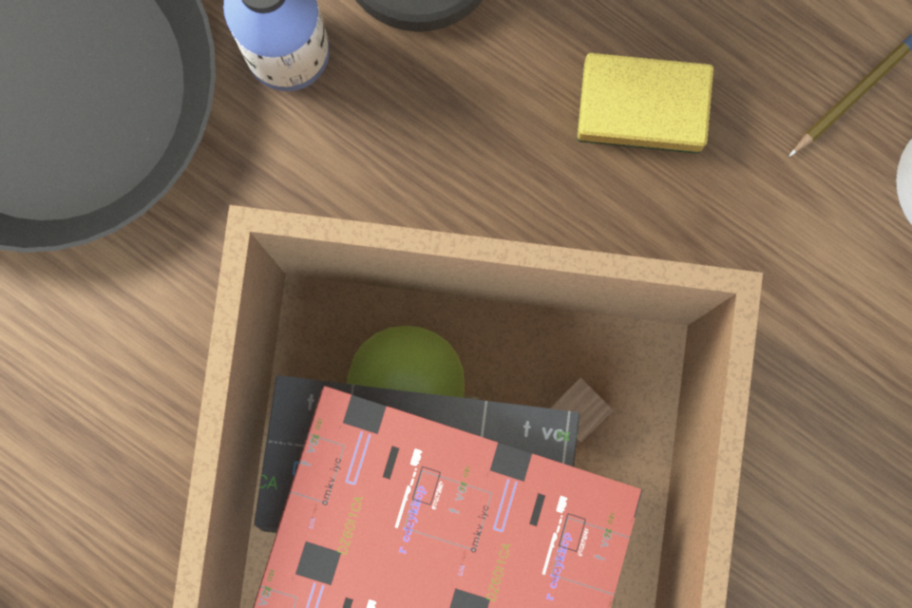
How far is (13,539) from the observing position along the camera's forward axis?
4.033ft

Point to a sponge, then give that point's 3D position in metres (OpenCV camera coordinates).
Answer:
(645,103), at (0.126, -0.134, 1.225)

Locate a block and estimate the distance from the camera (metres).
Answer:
(586,406), 1.205 metres

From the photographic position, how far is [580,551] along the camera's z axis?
1.083 meters

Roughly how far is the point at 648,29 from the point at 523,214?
15.4 centimetres

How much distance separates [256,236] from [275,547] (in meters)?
0.178

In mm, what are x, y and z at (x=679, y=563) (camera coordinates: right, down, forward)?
(136, 158, 1121)

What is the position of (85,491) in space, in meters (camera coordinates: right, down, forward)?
(-0.248, 0.126, 1.232)

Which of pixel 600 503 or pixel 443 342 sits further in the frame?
pixel 443 342

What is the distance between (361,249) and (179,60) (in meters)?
0.285

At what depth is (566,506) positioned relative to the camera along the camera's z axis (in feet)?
3.562

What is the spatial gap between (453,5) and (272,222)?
27.2 cm

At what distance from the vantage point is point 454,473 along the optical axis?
107.7 cm

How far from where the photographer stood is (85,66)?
1.255m

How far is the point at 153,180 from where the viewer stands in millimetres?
1233

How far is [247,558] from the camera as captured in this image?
122.5cm

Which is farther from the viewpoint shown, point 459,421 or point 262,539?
point 262,539

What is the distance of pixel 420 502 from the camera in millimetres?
1070
